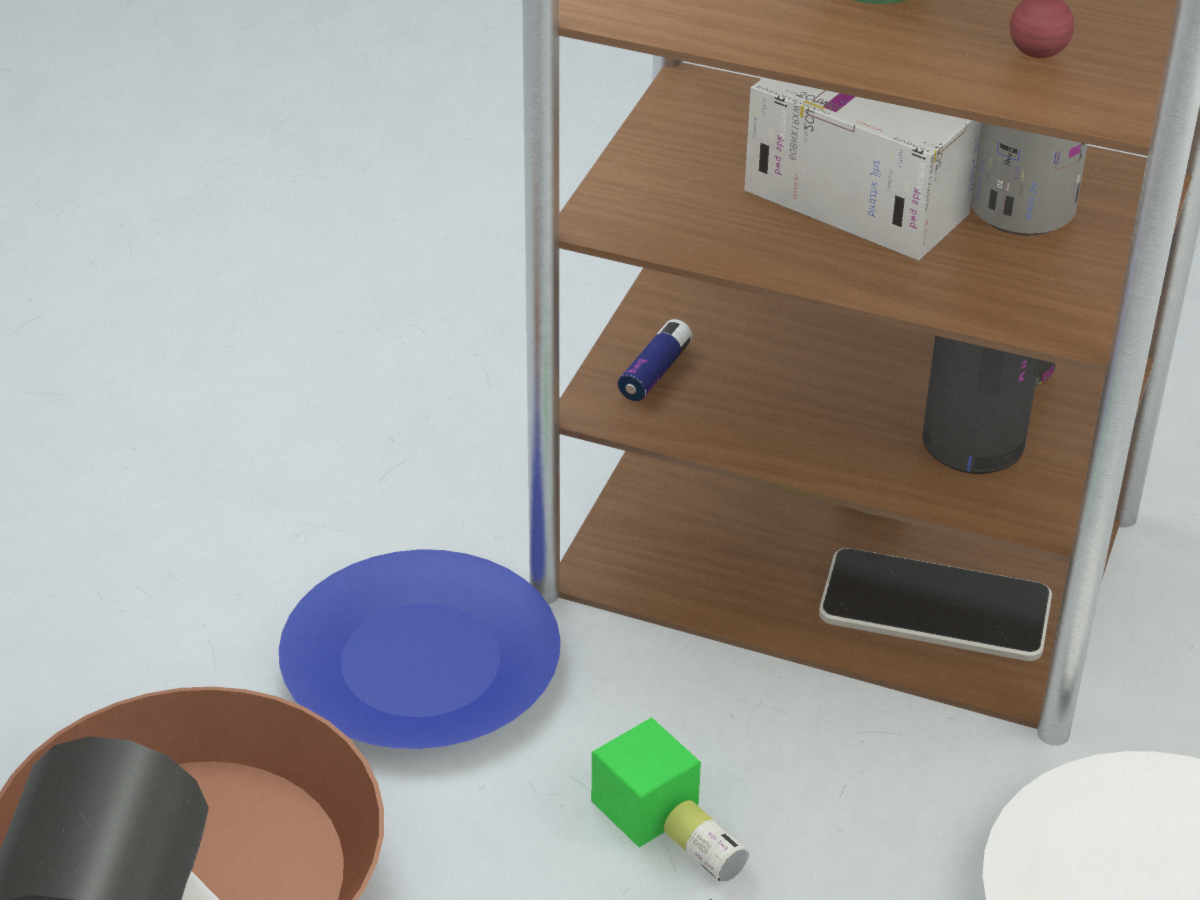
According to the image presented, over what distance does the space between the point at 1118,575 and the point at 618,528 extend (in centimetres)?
35.5

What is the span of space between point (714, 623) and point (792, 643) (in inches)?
2.18

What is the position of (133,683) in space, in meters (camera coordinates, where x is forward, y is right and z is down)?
(1.540, -0.311, 0.155)

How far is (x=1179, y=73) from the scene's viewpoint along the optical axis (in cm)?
118.3

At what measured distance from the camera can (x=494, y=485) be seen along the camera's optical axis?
1.70 metres

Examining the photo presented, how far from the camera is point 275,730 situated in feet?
4.82

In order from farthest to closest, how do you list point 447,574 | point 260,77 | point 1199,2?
point 260,77, point 447,574, point 1199,2

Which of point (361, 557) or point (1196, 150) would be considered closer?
point (1196, 150)

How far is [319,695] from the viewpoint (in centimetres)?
151.5

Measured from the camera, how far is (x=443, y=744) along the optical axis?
147.7 cm

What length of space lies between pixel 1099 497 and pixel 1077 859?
0.763 ft

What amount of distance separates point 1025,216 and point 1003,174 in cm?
3.1

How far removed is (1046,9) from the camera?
4.174 ft

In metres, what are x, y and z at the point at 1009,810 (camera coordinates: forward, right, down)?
(1.433, 0.254, 0.223)

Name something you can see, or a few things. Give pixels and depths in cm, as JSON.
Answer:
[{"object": "ball", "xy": [1042, 27], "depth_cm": 127.2}, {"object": "phone", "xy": [936, 604], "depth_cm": 158.6}]

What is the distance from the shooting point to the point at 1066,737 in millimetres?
1504

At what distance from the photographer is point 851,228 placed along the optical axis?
141.9cm

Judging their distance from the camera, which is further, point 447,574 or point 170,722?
point 447,574
